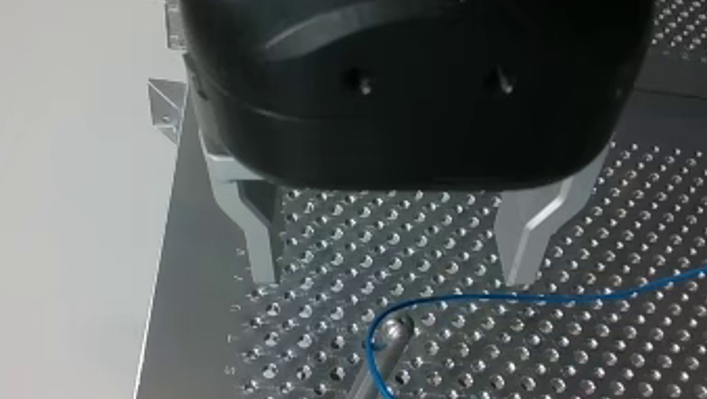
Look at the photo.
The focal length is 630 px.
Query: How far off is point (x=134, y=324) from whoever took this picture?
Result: 37.9 centimetres
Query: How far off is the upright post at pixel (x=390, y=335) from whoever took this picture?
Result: 22.7 centimetres
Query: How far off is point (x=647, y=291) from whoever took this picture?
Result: 44.9 centimetres
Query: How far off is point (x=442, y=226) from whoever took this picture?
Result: 45.0 centimetres
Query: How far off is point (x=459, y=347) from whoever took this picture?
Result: 40.0 centimetres
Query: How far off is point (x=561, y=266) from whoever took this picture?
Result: 44.8 centimetres
